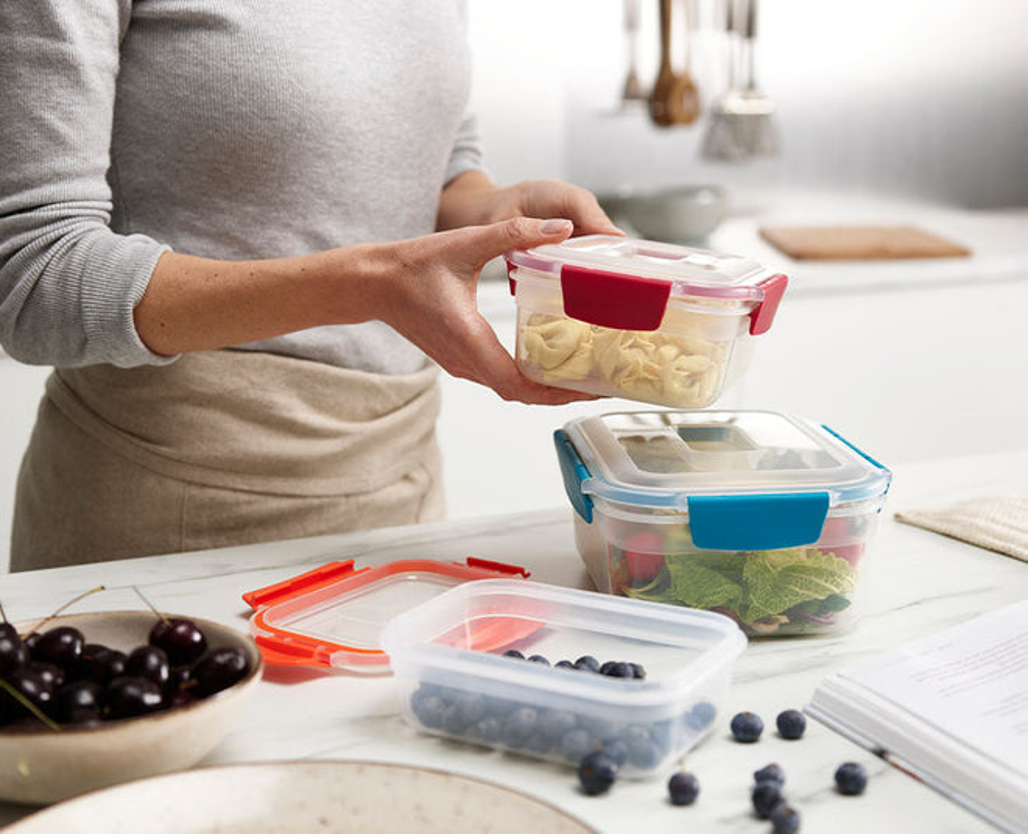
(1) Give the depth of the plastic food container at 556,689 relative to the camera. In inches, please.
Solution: Somewhere near 32.3 in.
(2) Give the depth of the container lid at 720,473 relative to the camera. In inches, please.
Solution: Somewhere near 37.6 in.
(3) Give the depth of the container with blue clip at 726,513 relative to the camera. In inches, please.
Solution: Somewhere near 36.6 in.
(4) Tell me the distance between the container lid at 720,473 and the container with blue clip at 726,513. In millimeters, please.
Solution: 33 mm
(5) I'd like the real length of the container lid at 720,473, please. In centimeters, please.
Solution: close to 17.4 cm
